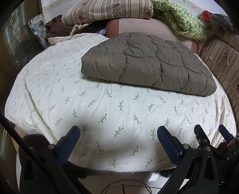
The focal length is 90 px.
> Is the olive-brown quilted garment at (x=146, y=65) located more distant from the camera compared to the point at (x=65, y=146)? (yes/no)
yes
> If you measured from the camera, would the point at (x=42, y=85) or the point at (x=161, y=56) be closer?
the point at (x=161, y=56)
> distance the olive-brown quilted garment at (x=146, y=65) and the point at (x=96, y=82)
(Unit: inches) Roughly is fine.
approx. 6 in
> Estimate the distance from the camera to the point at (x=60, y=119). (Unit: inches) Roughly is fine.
approx. 8 in
